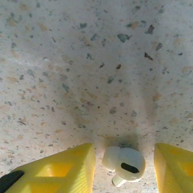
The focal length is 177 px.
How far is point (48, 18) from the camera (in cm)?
6.0
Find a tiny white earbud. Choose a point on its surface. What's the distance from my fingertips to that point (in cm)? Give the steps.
Where the fingertips would meet: at (124, 152), depth ≈ 9.3 cm
Tiny white earbud: at (122, 164), depth ≈ 8.6 cm
Ahead = object depth - fingertip depth = 8.6 - 9.3 = -0.7 cm
Right of the fingertips ≈ -0.1 cm
Down from the fingertips ≈ 0.3 cm
Distance = √(ahead² + right² + down²) = √((-0.7)² + (-0.1)² + 0.3²) = 0.8 cm
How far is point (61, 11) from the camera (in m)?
0.06
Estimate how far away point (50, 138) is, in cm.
9.2
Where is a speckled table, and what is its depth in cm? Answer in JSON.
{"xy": [112, 43], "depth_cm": 6.5}
